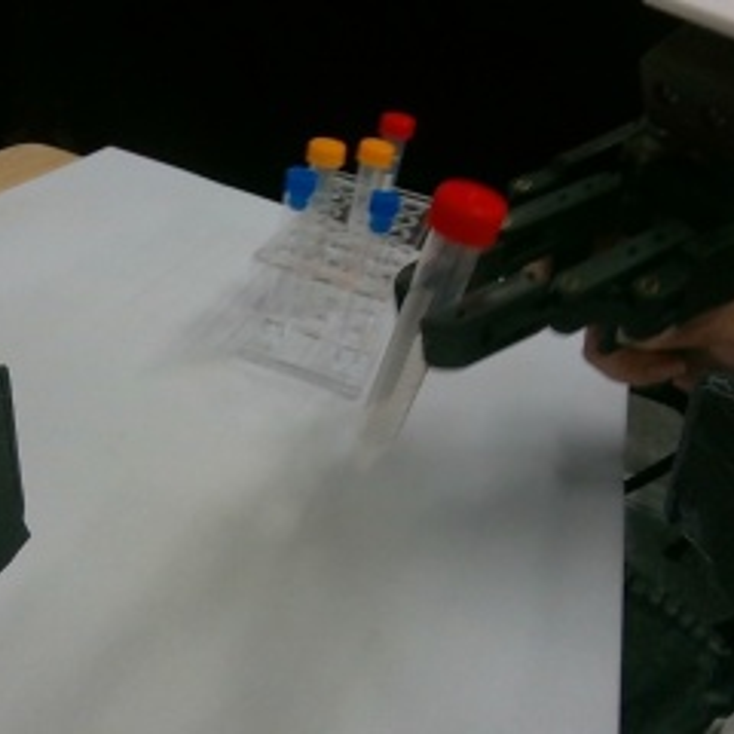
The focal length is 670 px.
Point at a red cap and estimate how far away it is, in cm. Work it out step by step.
Pixel: (469, 206)
Edge pixels: (435, 198), (499, 227)
Apparent span = √((499 - 435)² + (227 - 198)²) = 70 px
Physical span ≈ 2.0 cm
Distance from the camera = focal length × physical span / apparent span = 670 × 2.0 / 70 = 19.1 cm
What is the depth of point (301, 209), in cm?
36.9
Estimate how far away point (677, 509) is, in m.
0.086
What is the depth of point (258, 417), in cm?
37.4
